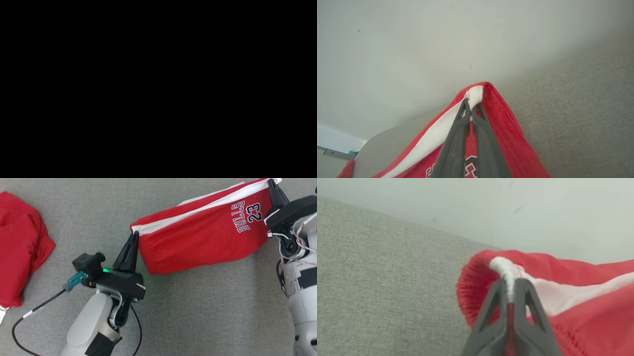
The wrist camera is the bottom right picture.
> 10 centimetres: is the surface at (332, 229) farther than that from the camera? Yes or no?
yes
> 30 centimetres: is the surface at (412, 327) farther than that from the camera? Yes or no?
no
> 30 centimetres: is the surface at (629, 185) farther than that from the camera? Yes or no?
yes
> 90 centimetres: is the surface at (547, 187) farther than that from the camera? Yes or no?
no
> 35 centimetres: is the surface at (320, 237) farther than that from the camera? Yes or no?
no
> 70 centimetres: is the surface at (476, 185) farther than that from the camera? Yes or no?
no
